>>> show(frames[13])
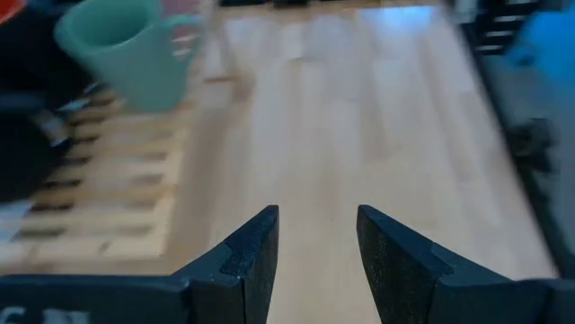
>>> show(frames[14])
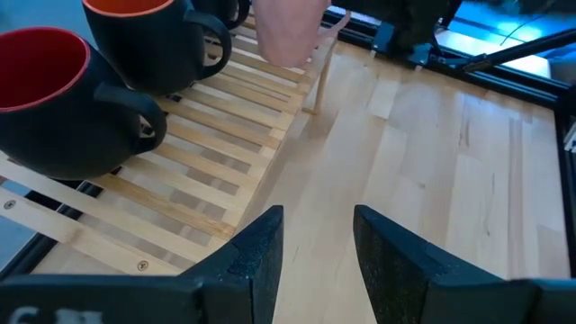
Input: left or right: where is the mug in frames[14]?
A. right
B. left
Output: B. left
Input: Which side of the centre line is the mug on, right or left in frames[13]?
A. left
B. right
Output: A. left
